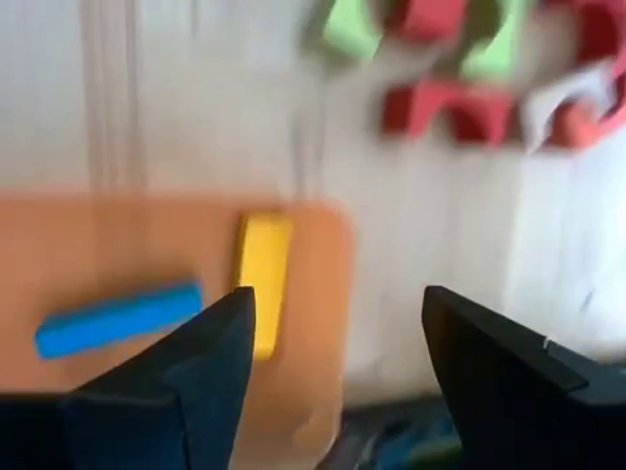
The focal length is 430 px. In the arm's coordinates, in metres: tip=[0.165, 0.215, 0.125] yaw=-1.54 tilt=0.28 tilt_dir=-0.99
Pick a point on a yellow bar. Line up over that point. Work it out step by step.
Yellow bar: at (268, 227)
Going straight down, the gripper lands at: (271, 222)
Offset right in the picture ≈ -0.002 m
Offset up in the picture ≈ -0.002 m
Picture right, in the arm's axes = (cos(yaw), sin(yaw)) = (cos(-1.54), sin(-1.54)) = (0.031, -1.000)
Picture up, in the arm's axes = (-sin(yaw), cos(yaw)) = (1.000, 0.031)
Move = offset right * picture right + offset up * picture up = -0.002 * (0.031, -1.000) + (-0.002) * (1.000, 0.031) = (-0.002, 0.002) m
Goal = tip + move = (0.165, 0.215) + (-0.002, 0.002) = (0.163, 0.217) m
Distance to move = sqrt((-0.002)^2 + 0.002^2) = 0.003 m
Lined up before moving (within 0.02 m)? 0.003 < 0.02, so yes
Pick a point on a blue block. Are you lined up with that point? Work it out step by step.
Blue block: at (81, 330)
Going straight down, the gripper lands at: (271, 222)
Offset right in the picture ≈ -0.094 m
Offset up in the picture ≈ -0.046 m
Picture right, in the arm's axes = (cos(yaw), sin(yaw)) = (cos(-1.54), sin(-1.54)) = (0.031, -1.000)
Picture up, in the arm's axes = (-sin(yaw), cos(yaw)) = (1.000, 0.031)
Move = offset right * picture right + offset up * picture up = -0.094 * (0.031, -1.000) + (-0.046) * (1.000, 0.031) = (-0.049, 0.093) m
Goal = tip + move = (0.165, 0.215) + (-0.049, 0.093) = (0.116, 0.308) m
Distance to move = sqrt((-0.049)^2 + 0.093^2) = 0.105 m
Lined up (within 0.02 m)? 0.105 >= 0.02, so no
